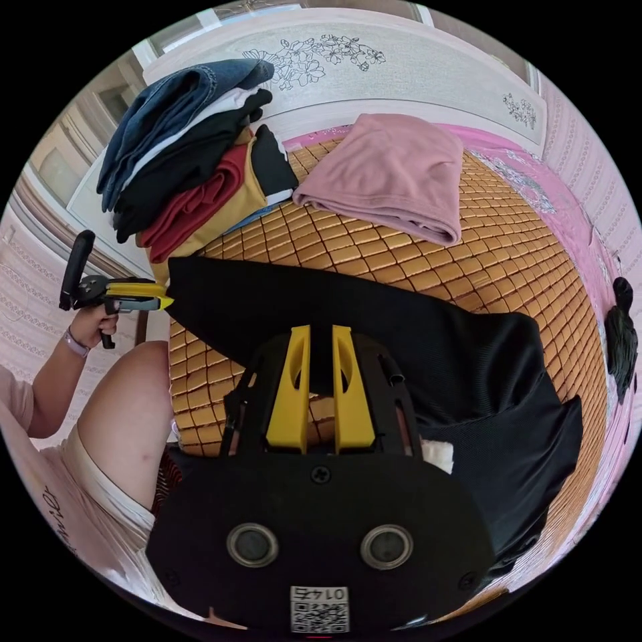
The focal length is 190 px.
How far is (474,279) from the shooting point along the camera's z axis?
176mm

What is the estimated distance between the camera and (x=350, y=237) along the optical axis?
21.9 centimetres

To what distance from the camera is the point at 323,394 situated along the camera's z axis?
16.1 centimetres

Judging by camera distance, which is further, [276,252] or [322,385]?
[276,252]

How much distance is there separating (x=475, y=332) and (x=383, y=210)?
0.591 feet

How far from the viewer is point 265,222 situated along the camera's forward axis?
0.255 m

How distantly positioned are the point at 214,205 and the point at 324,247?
0.169 meters

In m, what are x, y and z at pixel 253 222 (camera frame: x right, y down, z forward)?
(-0.109, -0.167, 0.261)

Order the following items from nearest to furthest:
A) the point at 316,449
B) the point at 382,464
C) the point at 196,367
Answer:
the point at 382,464, the point at 316,449, the point at 196,367

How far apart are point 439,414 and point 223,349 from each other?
22.8cm

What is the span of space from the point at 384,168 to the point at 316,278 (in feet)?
0.628

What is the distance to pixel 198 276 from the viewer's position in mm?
235

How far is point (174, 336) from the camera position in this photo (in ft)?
0.709

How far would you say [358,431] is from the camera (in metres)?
0.061

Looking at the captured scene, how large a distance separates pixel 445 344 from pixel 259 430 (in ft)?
0.558

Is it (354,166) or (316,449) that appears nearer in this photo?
(316,449)

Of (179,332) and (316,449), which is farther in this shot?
(179,332)

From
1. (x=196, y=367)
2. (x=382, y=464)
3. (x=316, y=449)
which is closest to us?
(x=382, y=464)

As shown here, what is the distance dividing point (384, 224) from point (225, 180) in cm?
21.8

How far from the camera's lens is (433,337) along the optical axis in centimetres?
15.9

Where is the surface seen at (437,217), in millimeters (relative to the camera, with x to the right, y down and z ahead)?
(143, -134, 181)

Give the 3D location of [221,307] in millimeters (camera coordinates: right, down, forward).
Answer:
(-123, -23, 212)

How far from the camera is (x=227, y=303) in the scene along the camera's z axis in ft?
0.698
